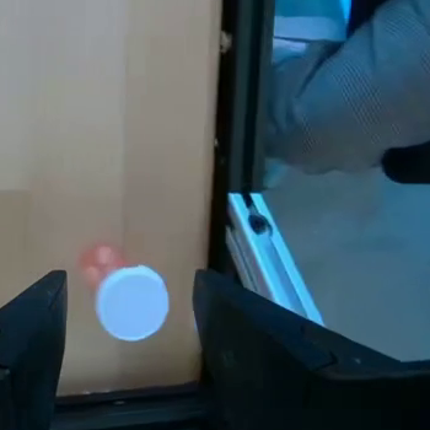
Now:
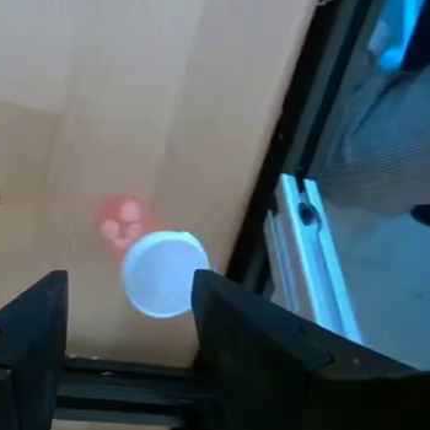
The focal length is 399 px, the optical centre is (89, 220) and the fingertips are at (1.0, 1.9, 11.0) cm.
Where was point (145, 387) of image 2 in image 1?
[156, 407]
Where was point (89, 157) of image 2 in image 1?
[58, 218]
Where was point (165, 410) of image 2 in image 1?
[179, 426]
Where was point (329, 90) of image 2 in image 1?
[250, 104]
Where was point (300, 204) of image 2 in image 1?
[250, 217]
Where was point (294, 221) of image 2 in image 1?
[248, 235]
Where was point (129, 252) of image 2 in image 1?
[100, 288]
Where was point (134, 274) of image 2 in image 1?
[106, 306]
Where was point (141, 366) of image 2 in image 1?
[150, 389]
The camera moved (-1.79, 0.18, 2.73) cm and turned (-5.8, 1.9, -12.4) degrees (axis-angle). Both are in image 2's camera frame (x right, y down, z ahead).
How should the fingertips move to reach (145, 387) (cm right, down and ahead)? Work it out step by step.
Match in image 1: (156, 407)
Lens distortion: small
Corrected for the turn = (156, 407) rotated by (5.8, -1.9, 12.4) degrees = (105, 368)
Disparity in x = 105 - 145 = -40 px
Pixels from centre = 105 - 89 = 16 px
Depth = (focal length * move right - pixels from centre * move ahead) / disparity = (399 * (-1.79) - 16 * 2.73) / (-40) = (-714.21 - 43.68) / (-40) = -757.89 / (-40) = 18.9 cm
Right of the camera = (x - centre x) * depth / focal length = (145 - 89) * 18.9 / 399 = 2.7 cm
Down from the camera = (y - centre y) * depth / focal length = (387 - 220) * 18.9 / 399 = 7.9 cm
From the fingertips = (right, down, depth) - fingertips = (2.7, 7.9, 18.9) - (1.0, 1.9, 11.0) = (1.7, 6.0, 7.9) cm
Would the fingertips close on that exact spot? no
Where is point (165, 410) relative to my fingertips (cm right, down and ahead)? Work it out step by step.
Match in image 1: (179, 426)
Lens distortion: small
Corrected for the turn = (179, 426) rotated by (5.8, -1.9, 12.4) degrees = (122, 389)
Disparity in x = 122 - 165 = -43 px
Pixels from centre = 122 - 89 = 33 px
Depth = (focal length * move right - pixels from centre * move ahead) / disparity = (399 * (-1.79) - 33 * 2.73) / (-43) = (-714.21 - 90.09) / (-43) = -804.3 / (-43) = 18.7 cm
Right of the camera = (x - centre x) * depth / focal length = (165 - 89) * 18.7 / 399 = 3.6 cm
Down from the camera = (y - centre y) * depth / focal length = (410 - 220) * 18.7 / 399 = 8.9 cm
From the fingertips = (right, down, depth) - fingertips = (3.6, 8.9, 18.7) - (1.0, 1.9, 11.0) = (2.6, 7.0, 7.7) cm
Would the fingertips close on that exact spot? no
